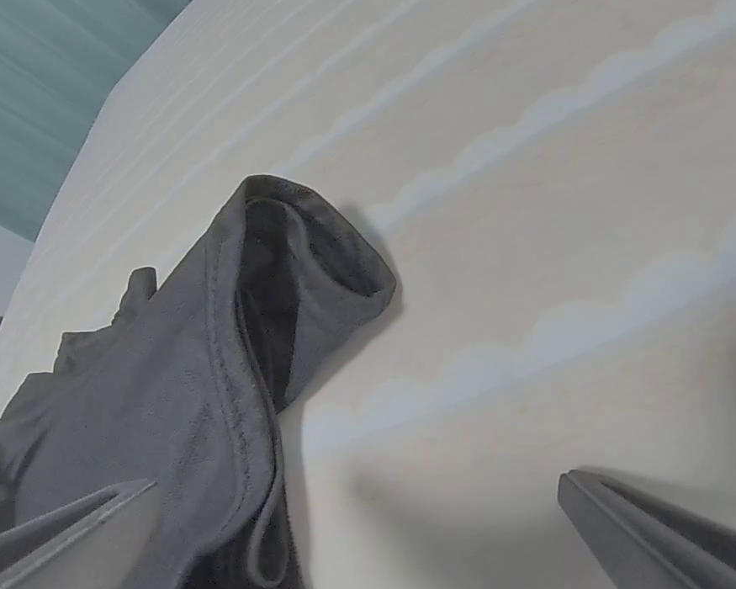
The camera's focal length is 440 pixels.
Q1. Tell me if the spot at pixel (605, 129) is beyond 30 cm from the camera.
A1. no

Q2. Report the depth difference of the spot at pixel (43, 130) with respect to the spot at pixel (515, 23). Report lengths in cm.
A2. With the spot at pixel (515, 23) set to zero depth, the spot at pixel (43, 130) sits at 137.1 cm.

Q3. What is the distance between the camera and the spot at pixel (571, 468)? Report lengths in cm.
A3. As far as I can tell, the spot at pixel (571, 468) is 9.7 cm from the camera.

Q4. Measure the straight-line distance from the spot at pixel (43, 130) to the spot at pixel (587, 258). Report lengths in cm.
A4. The real-world distance between the spot at pixel (43, 130) and the spot at pixel (587, 258) is approximately 217.4 cm.

